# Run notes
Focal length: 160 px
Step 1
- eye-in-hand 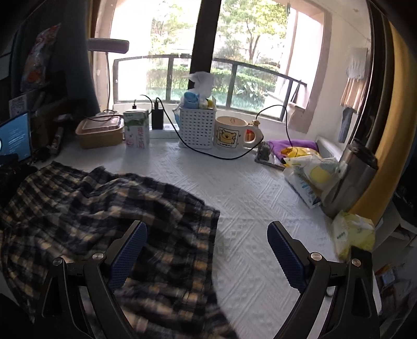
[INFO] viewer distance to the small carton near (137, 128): 38.7 centimeters
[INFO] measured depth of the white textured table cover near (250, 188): 33.2 centimeters
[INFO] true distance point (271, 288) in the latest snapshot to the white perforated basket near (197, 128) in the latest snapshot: 38.8 centimeters
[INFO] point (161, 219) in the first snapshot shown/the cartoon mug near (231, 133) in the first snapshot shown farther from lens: the cartoon mug near (231, 133) in the first snapshot shown
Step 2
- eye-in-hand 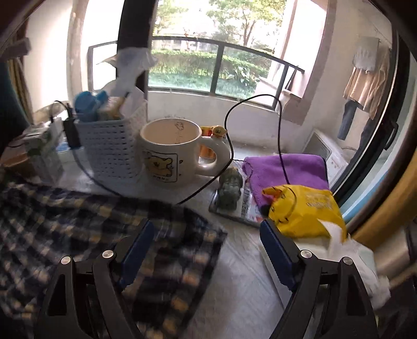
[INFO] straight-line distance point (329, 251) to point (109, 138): 27.6 centimeters
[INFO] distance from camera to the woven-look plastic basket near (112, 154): 20.4 centimeters
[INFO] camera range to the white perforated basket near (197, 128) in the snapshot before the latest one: 41.0 centimeters
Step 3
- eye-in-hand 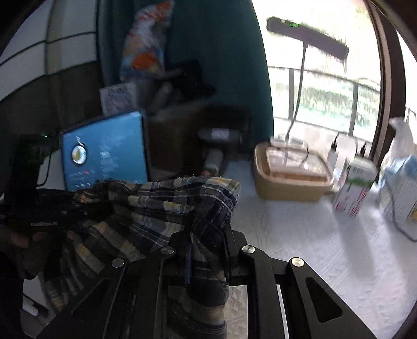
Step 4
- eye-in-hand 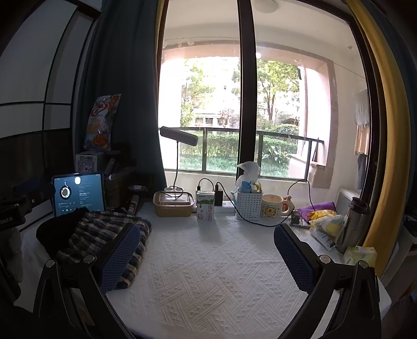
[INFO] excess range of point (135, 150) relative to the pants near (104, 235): 32.0 centimeters
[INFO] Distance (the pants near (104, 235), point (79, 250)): 9.4 centimeters
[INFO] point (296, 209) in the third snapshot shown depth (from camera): 25.8 centimeters
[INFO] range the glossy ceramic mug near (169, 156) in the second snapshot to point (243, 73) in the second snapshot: 176.4 centimeters
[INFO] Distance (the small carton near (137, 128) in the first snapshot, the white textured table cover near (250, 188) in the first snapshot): 32.1 centimeters
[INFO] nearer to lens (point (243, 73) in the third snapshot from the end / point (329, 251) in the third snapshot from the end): point (329, 251) in the third snapshot from the end
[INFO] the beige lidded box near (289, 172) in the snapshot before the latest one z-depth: 25.1 centimeters
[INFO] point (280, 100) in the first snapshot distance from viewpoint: 182.8 centimeters
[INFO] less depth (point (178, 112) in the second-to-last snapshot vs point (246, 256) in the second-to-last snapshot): point (246, 256) in the second-to-last snapshot
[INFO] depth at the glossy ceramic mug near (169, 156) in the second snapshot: 21.2 centimeters
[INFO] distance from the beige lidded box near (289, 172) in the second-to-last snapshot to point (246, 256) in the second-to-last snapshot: 22.2 centimeters
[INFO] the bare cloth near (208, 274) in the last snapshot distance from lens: 34.7 centimeters
